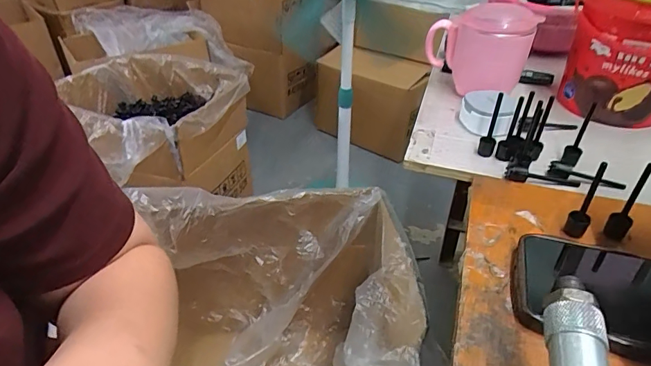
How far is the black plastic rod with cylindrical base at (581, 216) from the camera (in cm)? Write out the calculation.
Opposite edges: (607, 163), (566, 235)
Actual span ~ 6.0 cm
Apparent span = sqrt((607 - 566)**2 + (235 - 163)**2) = 83 px
Focal length ~ 430 px
Distance from the camera = focal length * actual span / apparent span = 430 * 6.0 / 83 = 31.1 cm
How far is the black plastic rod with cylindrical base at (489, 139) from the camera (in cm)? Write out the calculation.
Opposite edges: (500, 92), (484, 157)
Actual span ~ 6.1 cm
Apparent span = sqrt((500 - 484)**2 + (157 - 92)**2) = 67 px
Distance from the camera = focal length * actual span / apparent span = 430 * 6.1 / 67 = 39.1 cm
